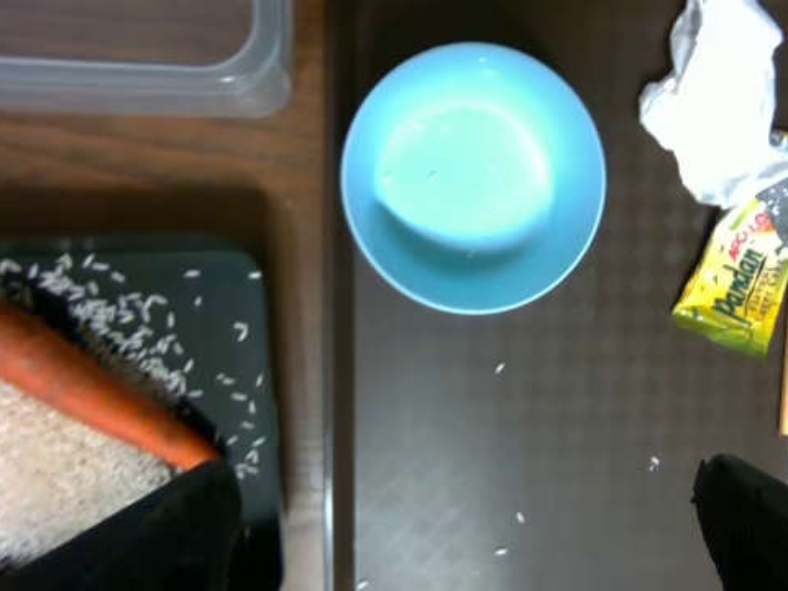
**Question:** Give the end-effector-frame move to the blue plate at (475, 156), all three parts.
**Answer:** right by 0.3 centimetres / up by 1.5 centimetres / forward by 21.2 centimetres

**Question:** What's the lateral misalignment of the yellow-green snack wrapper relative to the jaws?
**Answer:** right by 14.8 centimetres

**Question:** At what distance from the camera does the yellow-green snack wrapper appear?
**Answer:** about 30.7 centimetres

